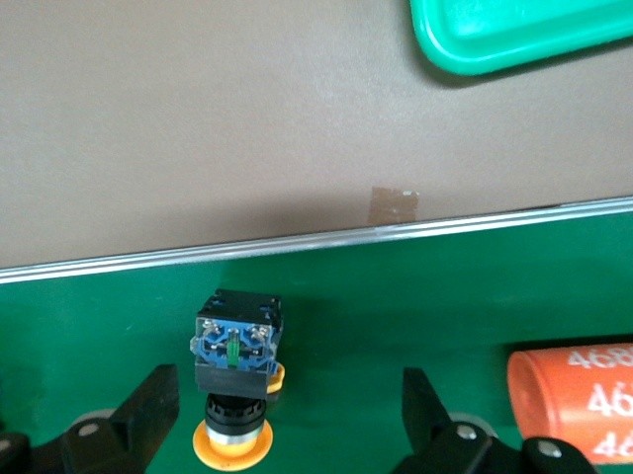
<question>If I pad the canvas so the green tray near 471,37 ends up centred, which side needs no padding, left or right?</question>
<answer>left</answer>
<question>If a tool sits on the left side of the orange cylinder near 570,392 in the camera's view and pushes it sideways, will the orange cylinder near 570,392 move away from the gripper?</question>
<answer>yes</answer>
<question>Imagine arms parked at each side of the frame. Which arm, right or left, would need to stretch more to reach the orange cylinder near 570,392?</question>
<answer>left</answer>
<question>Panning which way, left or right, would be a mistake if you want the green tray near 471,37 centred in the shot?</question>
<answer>left</answer>
